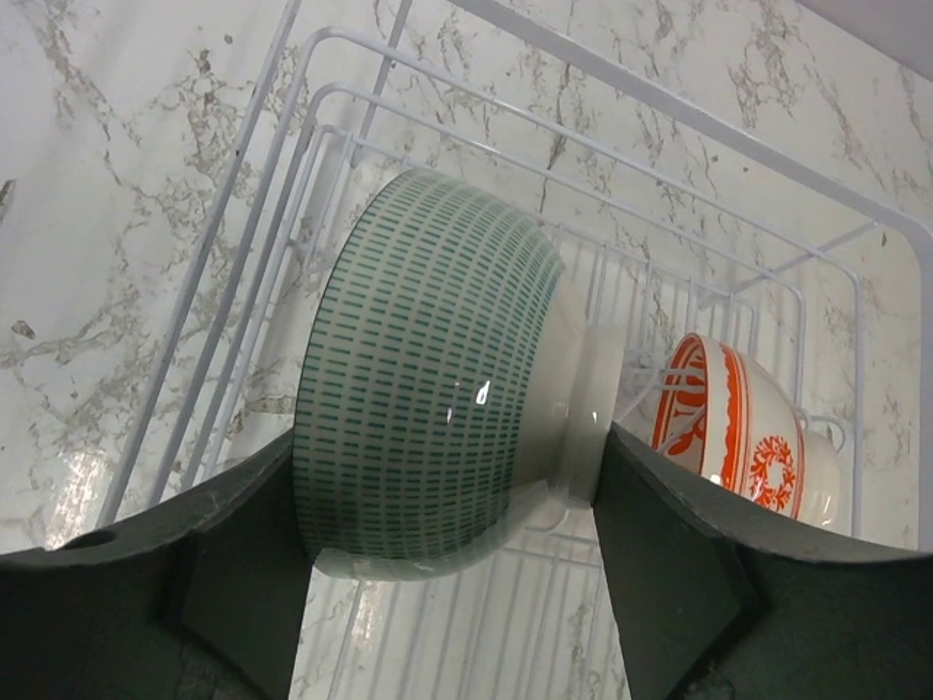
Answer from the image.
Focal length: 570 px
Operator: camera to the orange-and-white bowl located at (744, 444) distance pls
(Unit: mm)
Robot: 193
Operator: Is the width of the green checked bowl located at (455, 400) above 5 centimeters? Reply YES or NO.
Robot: YES
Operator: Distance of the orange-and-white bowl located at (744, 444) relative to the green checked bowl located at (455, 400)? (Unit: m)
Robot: 0.13
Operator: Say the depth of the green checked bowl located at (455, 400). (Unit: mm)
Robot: 113
